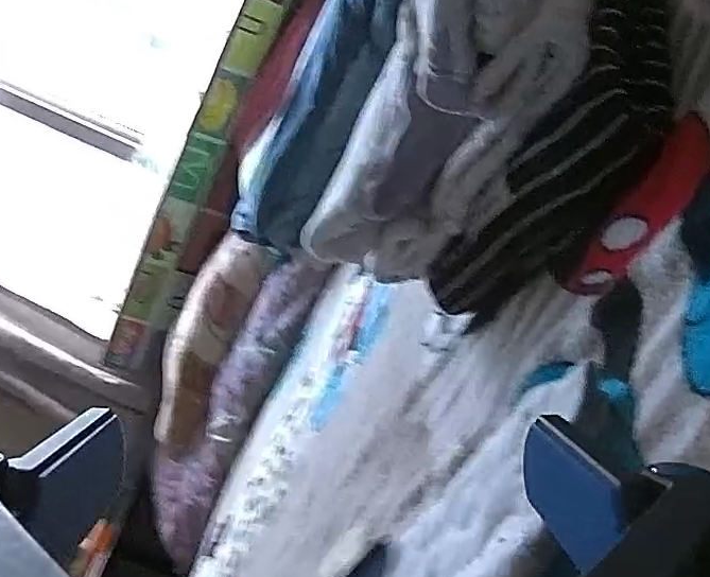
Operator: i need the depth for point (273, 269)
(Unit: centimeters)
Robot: 141
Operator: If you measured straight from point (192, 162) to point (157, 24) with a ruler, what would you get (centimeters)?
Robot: 36
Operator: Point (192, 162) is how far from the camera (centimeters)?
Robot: 175
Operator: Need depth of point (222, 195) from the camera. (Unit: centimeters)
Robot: 177
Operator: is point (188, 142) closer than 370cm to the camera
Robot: Yes
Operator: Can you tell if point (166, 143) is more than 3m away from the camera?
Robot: No
